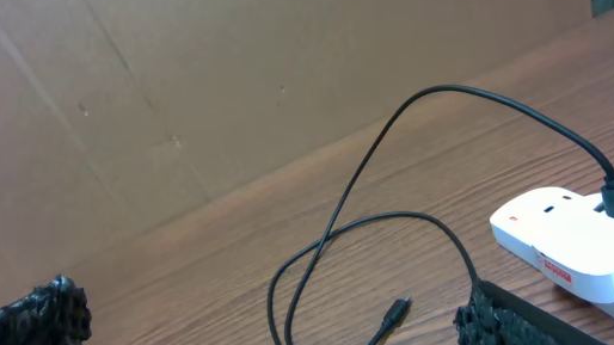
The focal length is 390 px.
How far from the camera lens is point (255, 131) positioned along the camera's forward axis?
2.051 ft

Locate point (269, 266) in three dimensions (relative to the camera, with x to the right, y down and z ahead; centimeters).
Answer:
(-4.3, 10.6, 43.9)

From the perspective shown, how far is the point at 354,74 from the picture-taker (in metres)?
0.607

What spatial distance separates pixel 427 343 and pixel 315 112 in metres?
0.408

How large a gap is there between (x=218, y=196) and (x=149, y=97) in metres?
0.199

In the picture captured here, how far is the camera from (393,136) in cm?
56.9

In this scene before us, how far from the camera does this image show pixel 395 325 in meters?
0.312

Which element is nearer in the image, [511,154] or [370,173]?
[511,154]

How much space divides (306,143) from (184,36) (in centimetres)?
25.3

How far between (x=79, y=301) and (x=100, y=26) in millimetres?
566

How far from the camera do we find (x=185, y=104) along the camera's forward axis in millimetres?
595

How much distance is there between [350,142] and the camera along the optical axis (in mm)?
615

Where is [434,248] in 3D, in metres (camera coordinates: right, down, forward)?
(0.114, 0.068, 0.360)

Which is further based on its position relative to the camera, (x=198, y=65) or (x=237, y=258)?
(x=198, y=65)

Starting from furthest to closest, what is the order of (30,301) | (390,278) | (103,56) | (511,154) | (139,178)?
(139,178) > (103,56) > (511,154) > (390,278) > (30,301)

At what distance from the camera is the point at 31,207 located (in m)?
0.631

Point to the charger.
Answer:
(446, 88)

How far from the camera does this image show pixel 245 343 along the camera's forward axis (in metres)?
0.360
